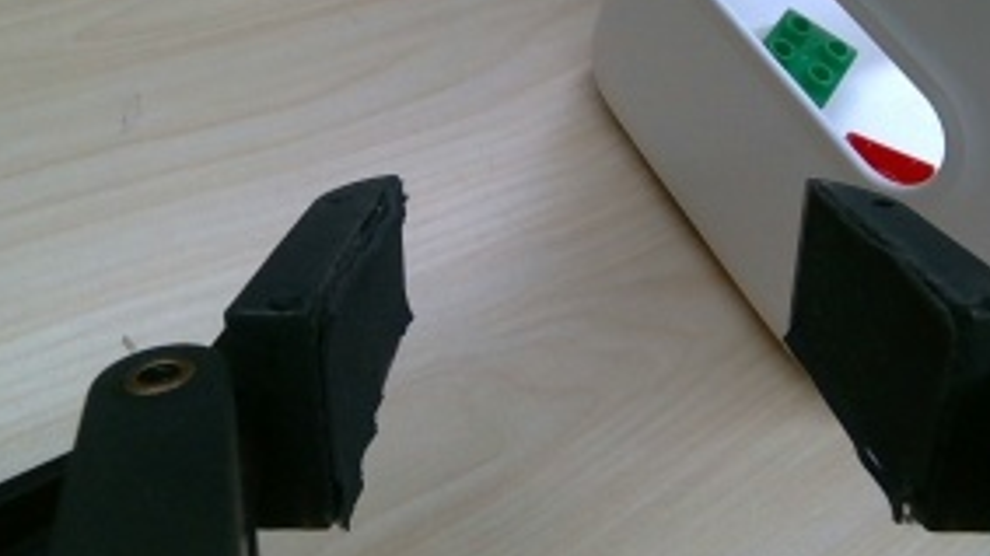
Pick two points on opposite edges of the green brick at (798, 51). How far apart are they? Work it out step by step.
Physical span ≈ 3.1 cm
Opposite edges: (768, 32), (838, 78)
Span in the image = √((838 − 768)² + (78 − 32)²) = 84 px
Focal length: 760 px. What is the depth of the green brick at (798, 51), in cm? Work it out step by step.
Depth = focal length × physical span ÷ span in the image = 760 × 3.1 ÷ 84 = 28.0 cm
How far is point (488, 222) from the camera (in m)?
0.250
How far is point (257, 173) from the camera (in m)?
0.244
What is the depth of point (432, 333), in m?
0.227
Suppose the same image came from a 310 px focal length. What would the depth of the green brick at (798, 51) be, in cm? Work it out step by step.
Depth = focal length × physical span ÷ span in the image = 310 × 3.1 ÷ 84 = 11.4 cm
